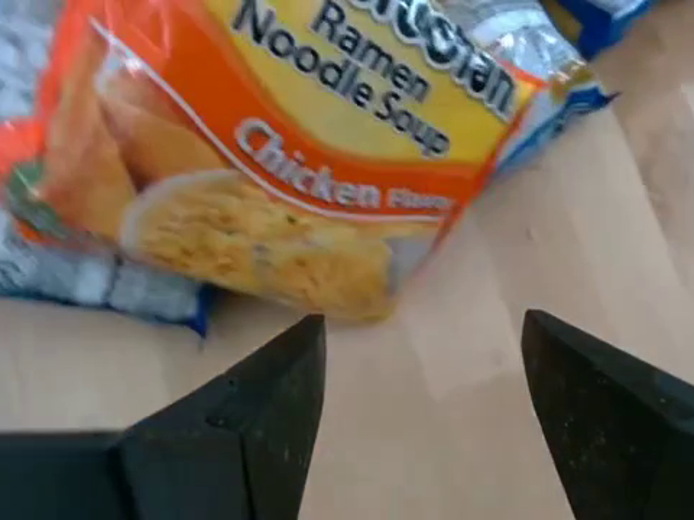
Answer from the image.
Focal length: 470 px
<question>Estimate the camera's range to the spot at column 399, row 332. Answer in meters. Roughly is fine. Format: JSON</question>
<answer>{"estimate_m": 0.19}</answer>
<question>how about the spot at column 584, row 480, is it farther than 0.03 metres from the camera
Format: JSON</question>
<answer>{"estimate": true}</answer>
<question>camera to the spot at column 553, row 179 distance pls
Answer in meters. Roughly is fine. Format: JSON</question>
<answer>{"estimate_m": 0.22}</answer>
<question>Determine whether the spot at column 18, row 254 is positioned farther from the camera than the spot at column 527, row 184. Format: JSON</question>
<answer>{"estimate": false}</answer>
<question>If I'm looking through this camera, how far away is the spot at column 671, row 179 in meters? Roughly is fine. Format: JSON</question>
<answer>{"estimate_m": 0.23}</answer>
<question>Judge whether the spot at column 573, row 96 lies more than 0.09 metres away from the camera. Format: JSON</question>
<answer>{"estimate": true}</answer>
